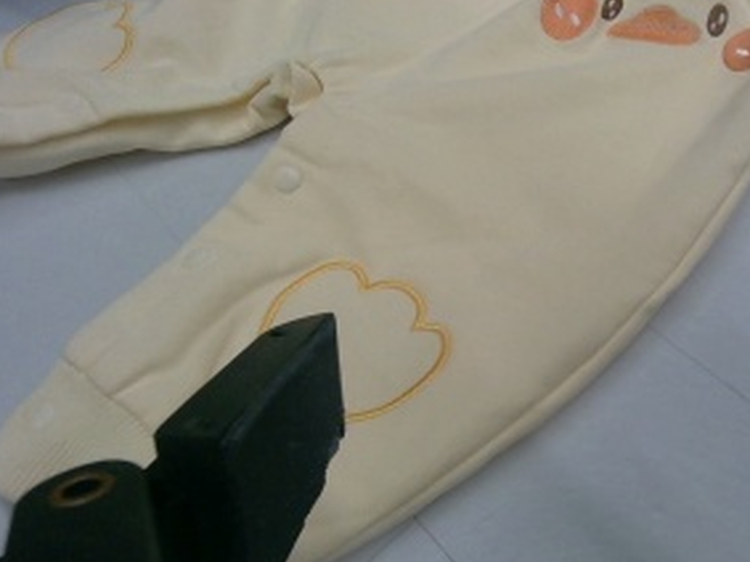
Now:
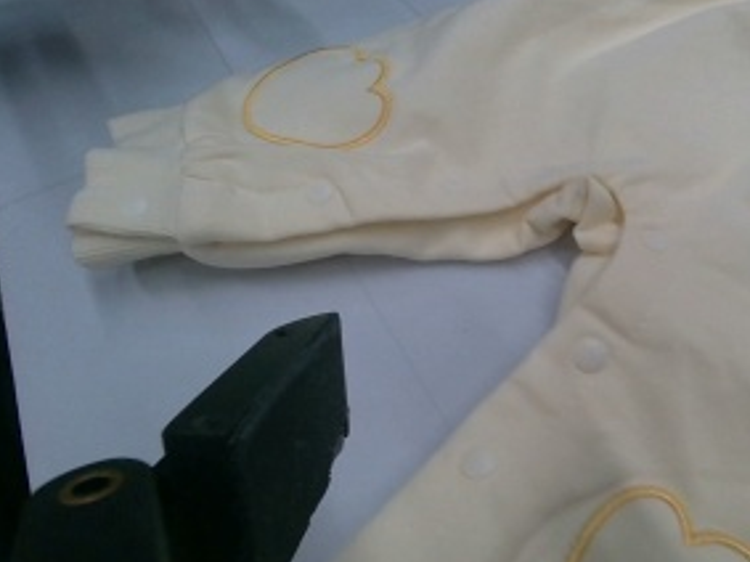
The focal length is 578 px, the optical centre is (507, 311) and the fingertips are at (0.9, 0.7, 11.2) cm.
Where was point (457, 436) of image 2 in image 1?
[184, 247]
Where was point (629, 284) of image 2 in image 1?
[315, 127]
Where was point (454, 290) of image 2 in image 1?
[203, 169]
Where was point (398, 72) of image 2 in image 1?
[140, 8]
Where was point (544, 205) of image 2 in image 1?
[263, 91]
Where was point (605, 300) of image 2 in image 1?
[295, 139]
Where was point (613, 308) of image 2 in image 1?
[302, 144]
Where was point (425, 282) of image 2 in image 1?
[180, 168]
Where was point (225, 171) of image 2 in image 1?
out of view
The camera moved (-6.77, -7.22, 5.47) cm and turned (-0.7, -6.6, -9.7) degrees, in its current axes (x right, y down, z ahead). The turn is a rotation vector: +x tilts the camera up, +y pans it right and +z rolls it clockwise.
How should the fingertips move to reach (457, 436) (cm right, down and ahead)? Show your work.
In image 1: (184, 247)
Lens distortion: small
Without the rotation = (184, 247) rotated by (0.7, 6.6, 9.7) degrees = (280, 198)
Disparity in y = 198 - 436 = -238 px
Pixels from centre = 198 - 311 = -113 px
Depth = (focal length * move down - pixels from centre * move ahead) / disparity = (578 * (-7.22) - (-113) * 5.47) / (-238) = (-4173.16 - (-618.11)) / (-238) = -3555.05 / (-238) = 14.9 cm
Right of the camera = (x - centre x) * depth / focal length = (457 - 507) * 14.9 / 578 = -1.3 cm
Down from the camera = (y - centre y) * depth / focal length = (436 - 311) * 14.9 / 578 = 3.2 cm
From the fingertips = (right, down, depth) - fingertips = (-1.3, 3.2, 14.9) - (0.9, 0.7, 11.2) = (-2.2, 2.5, 3.7) cm
Between the fingers? no
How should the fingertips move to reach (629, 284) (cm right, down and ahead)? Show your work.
In image 1: (315, 127)
Lens distortion: small
Without the rotation = (315, 127) rotated by (0.7, 6.6, 9.7) degrees = (419, 101)
Disparity in x = 419 - 629 = -210 px
Pixels from centre = 419 - 507 = -88 px
Depth = (focal length * move right - pixels from centre * move ahead) / disparity = (578 * (-6.77) - (-88) * 5.47) / (-210) = (-3913.06 - (-481.36)) / (-210) = -3431.7 / (-210) = 16.3 cm
Right of the camera = (x - centre x) * depth / focal length = (629 - 507) * 16.3 / 578 = 3.4 cm
Down from the camera = (y - centre y) * depth / focal length = (284 - 311) * 16.3 / 578 = -0.8 cm
From the fingertips = (right, down, depth) - fingertips = (3.4, -0.8, 16.3) - (0.9, 0.7, 11.2) = (2.5, -1.5, 5.1) cm
Between the fingers? no
